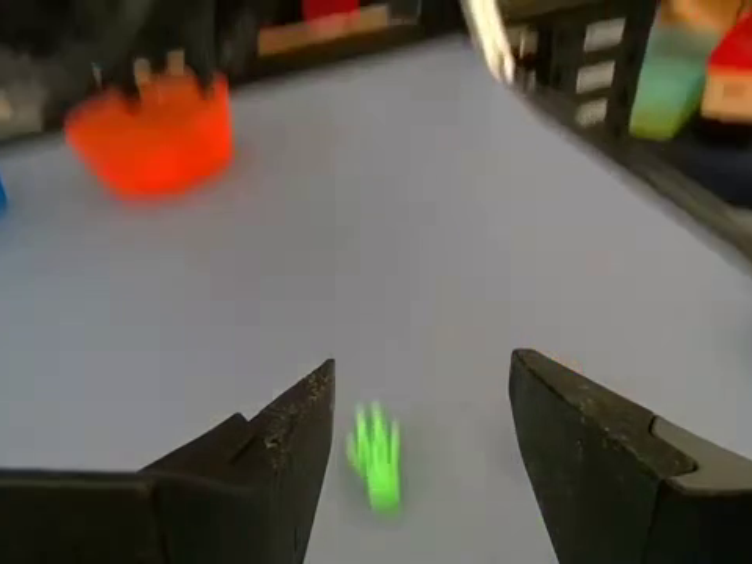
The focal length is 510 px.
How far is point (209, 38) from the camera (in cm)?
29.9
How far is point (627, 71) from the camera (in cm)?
58.1
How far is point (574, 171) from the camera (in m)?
0.316
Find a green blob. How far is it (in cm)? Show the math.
Location: (372, 444)
Endpoints: (374, 403), (374, 508)
Apparent size = 508 - 403 = 105 px
Physical size: about 3.8 cm
Distance from the camera = focal length * physical size / apparent size = 510 * 3.8 / 105 = 18.5 cm
